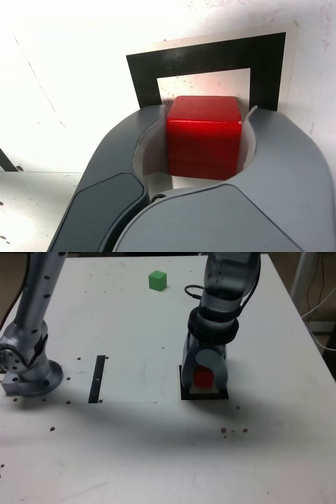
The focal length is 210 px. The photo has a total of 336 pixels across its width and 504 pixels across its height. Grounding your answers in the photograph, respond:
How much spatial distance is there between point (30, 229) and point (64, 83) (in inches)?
11.05

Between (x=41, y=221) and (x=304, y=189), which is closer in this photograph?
(x=304, y=189)

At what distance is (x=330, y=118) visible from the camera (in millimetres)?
135

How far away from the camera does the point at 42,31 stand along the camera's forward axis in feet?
0.455

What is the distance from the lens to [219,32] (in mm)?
120

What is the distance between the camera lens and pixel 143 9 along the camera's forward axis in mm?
120

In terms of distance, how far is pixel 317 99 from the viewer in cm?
13.0

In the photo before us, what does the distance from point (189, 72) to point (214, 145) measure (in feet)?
0.174

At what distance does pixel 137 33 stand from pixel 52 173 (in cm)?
18.2

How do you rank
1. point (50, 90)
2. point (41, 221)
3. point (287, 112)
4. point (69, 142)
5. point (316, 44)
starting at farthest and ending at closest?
point (41, 221)
point (69, 142)
point (50, 90)
point (287, 112)
point (316, 44)

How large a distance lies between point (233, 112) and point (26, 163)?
0.741 ft

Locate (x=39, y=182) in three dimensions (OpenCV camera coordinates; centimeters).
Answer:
(-15.0, 6.7, 24.0)

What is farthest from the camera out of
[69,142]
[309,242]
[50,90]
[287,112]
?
[69,142]

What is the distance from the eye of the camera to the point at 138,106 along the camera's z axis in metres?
0.158

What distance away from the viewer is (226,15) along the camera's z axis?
11.4cm

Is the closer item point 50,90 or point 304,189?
point 304,189

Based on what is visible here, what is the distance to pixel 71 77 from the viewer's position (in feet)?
0.506

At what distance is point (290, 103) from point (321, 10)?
0.053m

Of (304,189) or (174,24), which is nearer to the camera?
(304,189)

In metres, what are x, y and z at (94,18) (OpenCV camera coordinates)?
(-0.045, -0.068, 0.128)

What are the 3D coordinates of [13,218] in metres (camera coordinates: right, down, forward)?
(-0.229, 0.138, 0.304)

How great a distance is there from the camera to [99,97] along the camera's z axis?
0.522 feet
